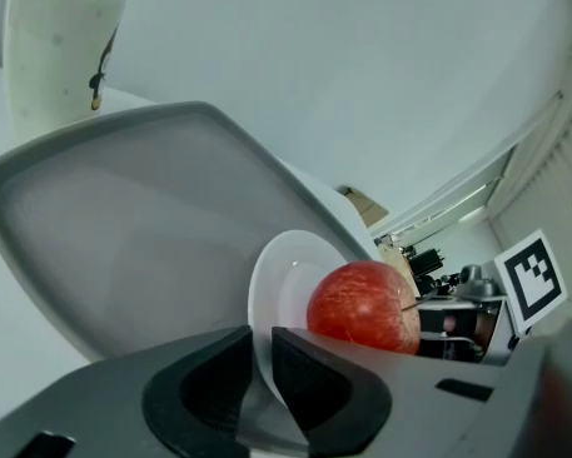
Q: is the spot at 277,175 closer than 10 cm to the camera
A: No
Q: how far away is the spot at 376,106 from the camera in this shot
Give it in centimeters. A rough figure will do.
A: 47 cm
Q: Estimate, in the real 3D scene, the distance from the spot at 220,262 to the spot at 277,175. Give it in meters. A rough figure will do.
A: 0.16 m
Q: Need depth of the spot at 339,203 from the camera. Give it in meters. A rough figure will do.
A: 0.44 m
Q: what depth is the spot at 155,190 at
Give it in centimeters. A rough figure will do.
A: 12 cm
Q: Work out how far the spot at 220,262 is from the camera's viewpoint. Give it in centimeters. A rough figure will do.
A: 13 cm
